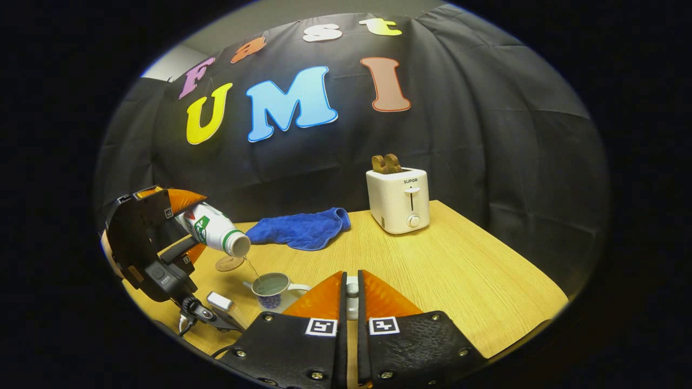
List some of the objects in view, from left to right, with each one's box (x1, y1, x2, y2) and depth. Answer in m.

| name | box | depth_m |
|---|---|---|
| round wooden coaster | [215, 256, 244, 272] | 0.343 |
| white blue cup | [243, 273, 311, 313] | 0.195 |
| blue cloth | [245, 207, 351, 251] | 0.484 |
| colorful wall letter | [246, 66, 338, 142] | 0.552 |
| colorful wall letter | [360, 57, 411, 112] | 0.561 |
| white toaster | [366, 167, 430, 234] | 0.390 |

